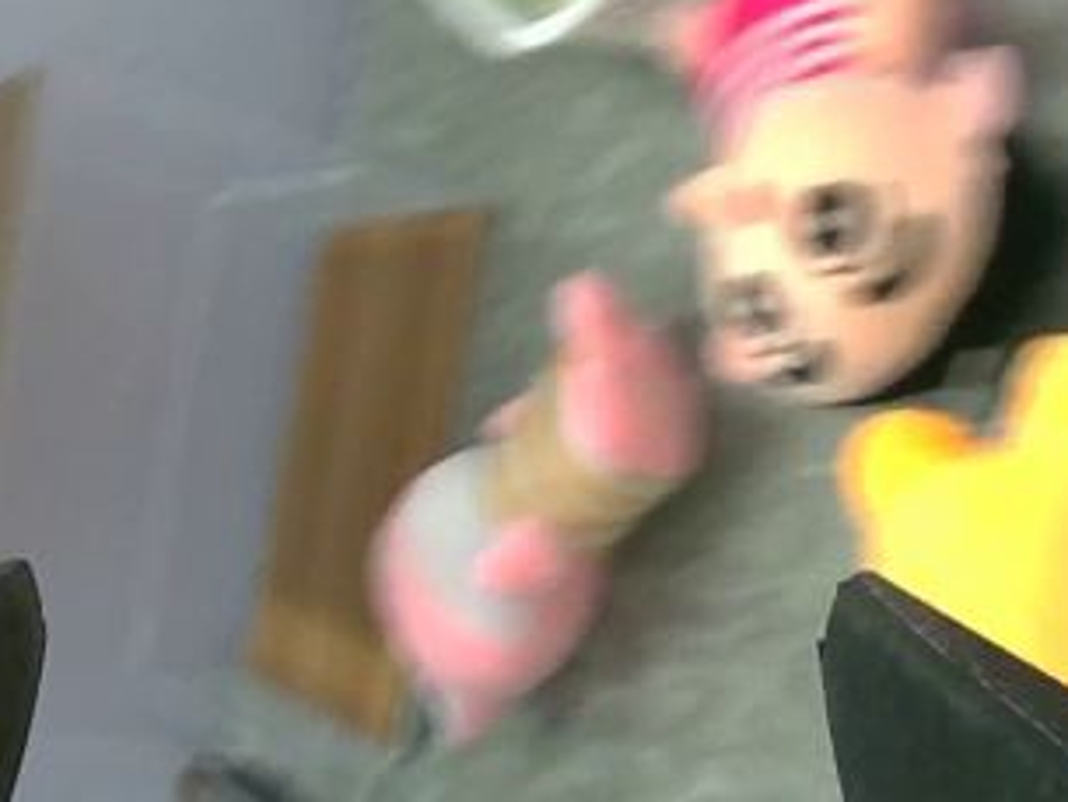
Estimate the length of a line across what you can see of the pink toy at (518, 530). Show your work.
Real size ~ 18.0 cm
Edge pixels: (410, 675), (664, 336)
Apparent size = sqrt((664 - 410)**2 + (675 - 336)**2) = 424 px
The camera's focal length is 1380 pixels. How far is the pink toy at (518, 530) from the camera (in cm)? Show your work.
Depth = focal length * real size / apparent size = 1380 * 18.0 / 424 = 58.6 cm
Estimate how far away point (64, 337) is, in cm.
82.5
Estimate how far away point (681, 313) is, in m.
0.599
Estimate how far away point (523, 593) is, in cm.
54.8
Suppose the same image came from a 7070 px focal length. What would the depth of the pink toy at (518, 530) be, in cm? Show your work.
Depth = focal length * real size / apparent size = 7070 * 18.0 / 424 = 300.1 cm
